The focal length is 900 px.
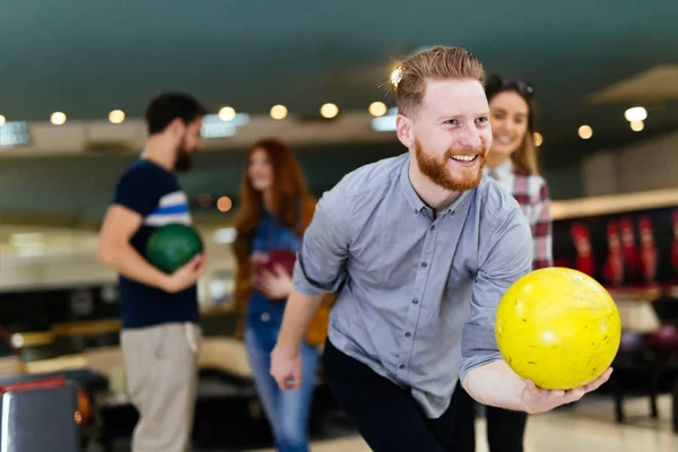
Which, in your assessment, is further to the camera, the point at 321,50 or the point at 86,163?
the point at 86,163

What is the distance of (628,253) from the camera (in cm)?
926

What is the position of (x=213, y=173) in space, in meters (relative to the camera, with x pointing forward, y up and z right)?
(9.55, 0.56, -1.33)

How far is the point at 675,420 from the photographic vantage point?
580cm

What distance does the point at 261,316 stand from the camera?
3582 millimetres

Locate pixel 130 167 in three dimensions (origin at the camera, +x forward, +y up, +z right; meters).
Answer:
(3.44, 0.22, -0.79)

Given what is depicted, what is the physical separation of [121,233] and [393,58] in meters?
2.97

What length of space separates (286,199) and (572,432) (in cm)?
314

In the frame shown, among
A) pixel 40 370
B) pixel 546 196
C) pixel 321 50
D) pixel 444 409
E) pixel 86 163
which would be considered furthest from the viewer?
pixel 86 163

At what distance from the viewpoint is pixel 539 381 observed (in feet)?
5.70

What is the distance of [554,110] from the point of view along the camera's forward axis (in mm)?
7652

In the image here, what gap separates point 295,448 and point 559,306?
197 cm

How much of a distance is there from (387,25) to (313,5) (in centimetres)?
60

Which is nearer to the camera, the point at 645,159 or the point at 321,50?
the point at 321,50

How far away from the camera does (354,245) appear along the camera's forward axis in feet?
7.21

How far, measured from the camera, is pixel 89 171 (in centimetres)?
872

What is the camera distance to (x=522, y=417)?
9.37ft

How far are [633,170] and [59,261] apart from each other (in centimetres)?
660

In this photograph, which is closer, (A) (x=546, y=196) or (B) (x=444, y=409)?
(B) (x=444, y=409)

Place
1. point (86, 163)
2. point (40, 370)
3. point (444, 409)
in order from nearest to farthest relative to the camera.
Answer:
point (444, 409) < point (40, 370) < point (86, 163)

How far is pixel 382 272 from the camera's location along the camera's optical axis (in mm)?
2209

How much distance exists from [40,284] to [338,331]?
8427 millimetres

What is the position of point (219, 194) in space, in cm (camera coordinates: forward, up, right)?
(1039, 36, -137)
